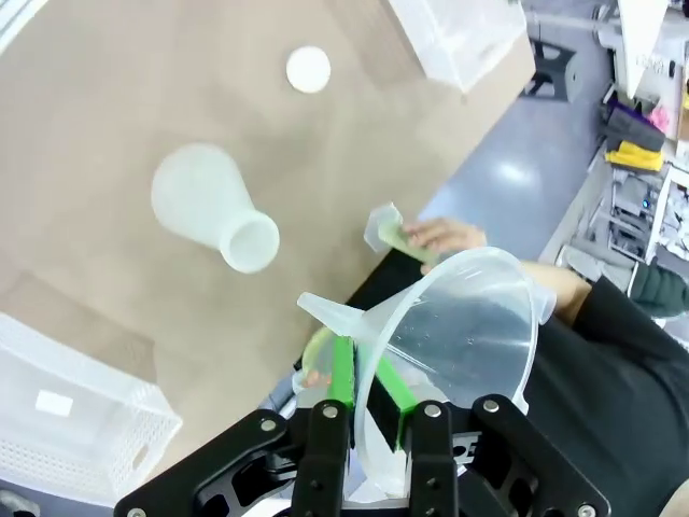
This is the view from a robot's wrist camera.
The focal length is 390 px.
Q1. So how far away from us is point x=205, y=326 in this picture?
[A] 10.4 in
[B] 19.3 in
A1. [B] 19.3 in

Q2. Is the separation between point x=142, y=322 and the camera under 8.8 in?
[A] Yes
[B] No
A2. [B] No

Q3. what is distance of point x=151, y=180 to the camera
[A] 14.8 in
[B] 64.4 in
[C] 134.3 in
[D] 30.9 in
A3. [A] 14.8 in

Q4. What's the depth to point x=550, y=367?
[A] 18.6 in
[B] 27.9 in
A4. [A] 18.6 in

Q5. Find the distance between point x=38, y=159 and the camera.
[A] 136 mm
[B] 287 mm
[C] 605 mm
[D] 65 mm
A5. [B] 287 mm

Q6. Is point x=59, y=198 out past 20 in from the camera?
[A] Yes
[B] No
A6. [B] No

